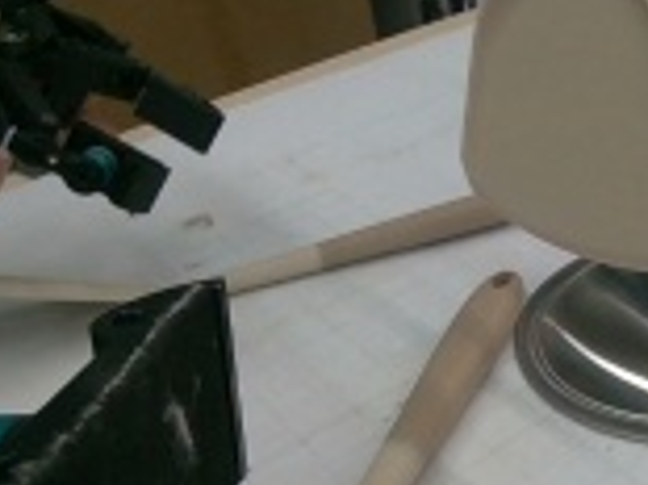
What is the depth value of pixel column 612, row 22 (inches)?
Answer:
10.0
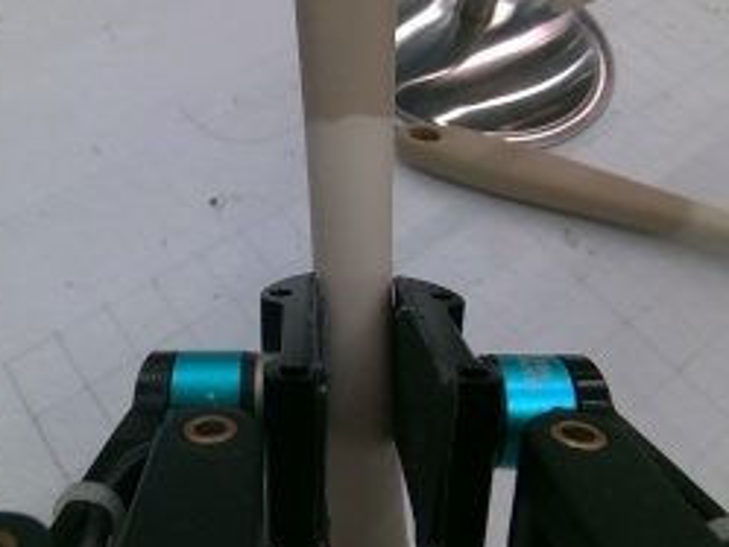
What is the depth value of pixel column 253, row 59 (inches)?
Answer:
11.8
